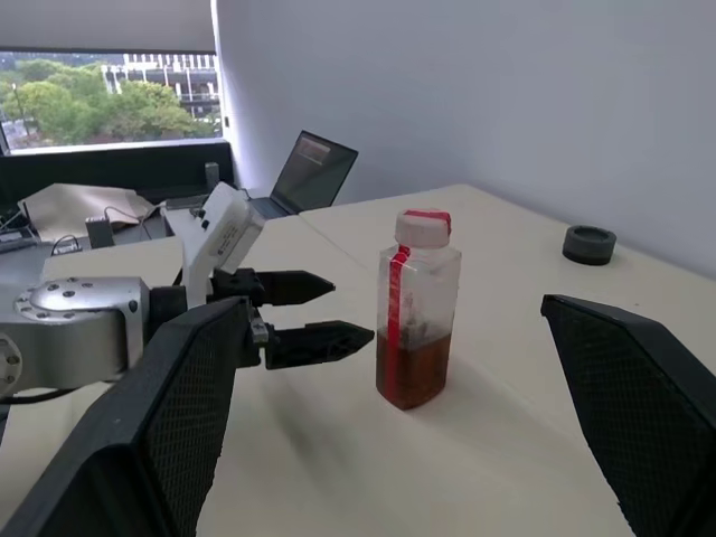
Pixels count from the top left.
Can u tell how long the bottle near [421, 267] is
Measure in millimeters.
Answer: 155 millimeters
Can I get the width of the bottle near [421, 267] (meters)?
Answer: 0.056 meters
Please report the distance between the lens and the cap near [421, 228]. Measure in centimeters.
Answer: 29.4 centimeters
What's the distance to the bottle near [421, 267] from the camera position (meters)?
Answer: 0.298 meters
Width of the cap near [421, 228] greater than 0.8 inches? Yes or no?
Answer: yes
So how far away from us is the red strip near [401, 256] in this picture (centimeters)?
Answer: 30.4 centimeters
